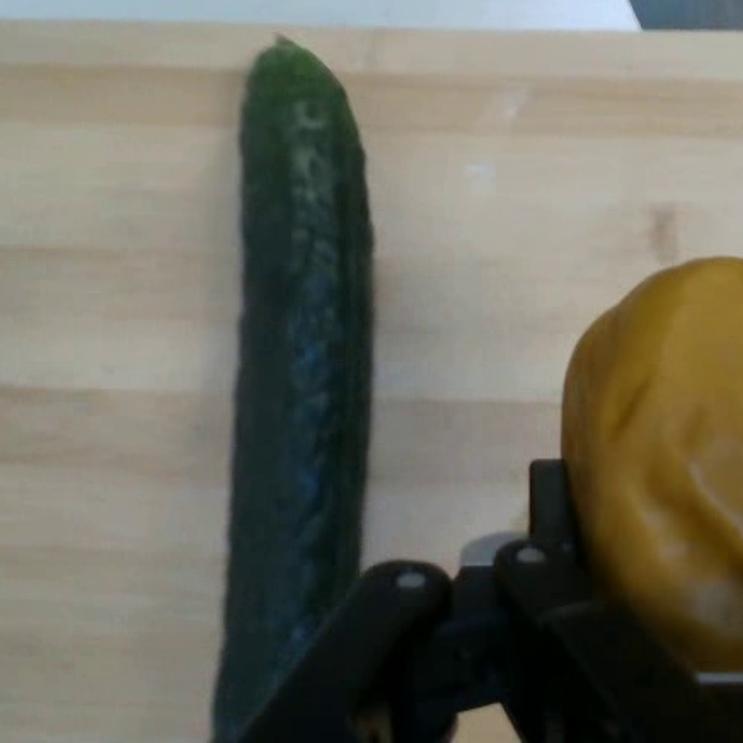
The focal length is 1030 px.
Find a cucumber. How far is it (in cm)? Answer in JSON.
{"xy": [295, 385], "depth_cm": 27.9}
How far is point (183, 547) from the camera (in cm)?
29.9
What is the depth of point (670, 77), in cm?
36.3
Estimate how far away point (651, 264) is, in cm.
33.4
